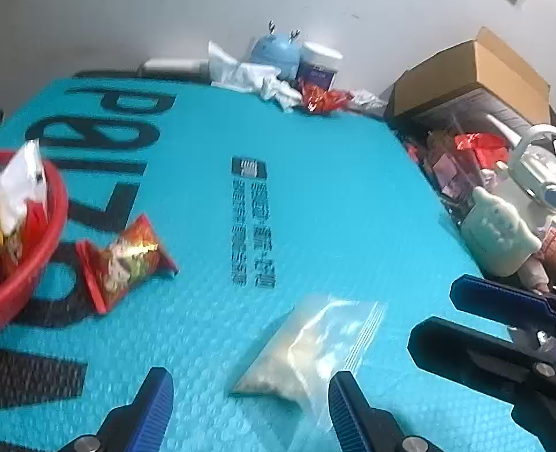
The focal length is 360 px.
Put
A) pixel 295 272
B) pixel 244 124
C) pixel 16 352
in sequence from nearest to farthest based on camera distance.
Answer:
pixel 16 352, pixel 295 272, pixel 244 124

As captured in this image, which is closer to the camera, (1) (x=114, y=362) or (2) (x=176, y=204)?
(1) (x=114, y=362)

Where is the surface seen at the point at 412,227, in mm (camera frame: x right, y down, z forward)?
(152, -2, 380)

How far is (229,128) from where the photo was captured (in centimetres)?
44.5

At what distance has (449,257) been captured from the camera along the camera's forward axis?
35.7 centimetres

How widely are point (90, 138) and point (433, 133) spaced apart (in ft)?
1.79

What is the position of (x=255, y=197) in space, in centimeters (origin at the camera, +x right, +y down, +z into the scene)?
(-2.2, -2.8, 34.7)

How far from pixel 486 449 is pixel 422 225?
25.3 cm

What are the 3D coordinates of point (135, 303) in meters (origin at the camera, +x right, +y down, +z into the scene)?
(-0.097, 0.051, 0.223)

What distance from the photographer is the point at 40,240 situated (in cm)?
17.7

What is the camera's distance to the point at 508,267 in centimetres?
36.1

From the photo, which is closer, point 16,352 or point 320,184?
point 16,352

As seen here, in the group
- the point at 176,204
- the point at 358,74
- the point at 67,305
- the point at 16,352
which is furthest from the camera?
the point at 358,74

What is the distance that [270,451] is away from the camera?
0.17 meters

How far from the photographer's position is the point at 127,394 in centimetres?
17.4

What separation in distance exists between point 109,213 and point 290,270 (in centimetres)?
16.1

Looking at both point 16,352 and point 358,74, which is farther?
point 358,74

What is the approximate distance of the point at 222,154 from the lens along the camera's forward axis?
39.2 centimetres

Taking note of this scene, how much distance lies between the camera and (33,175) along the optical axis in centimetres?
20.9

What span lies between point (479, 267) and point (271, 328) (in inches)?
11.45

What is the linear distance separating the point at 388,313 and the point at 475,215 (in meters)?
0.20

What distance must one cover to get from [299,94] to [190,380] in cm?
47.2

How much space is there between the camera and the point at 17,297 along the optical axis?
15.8 cm
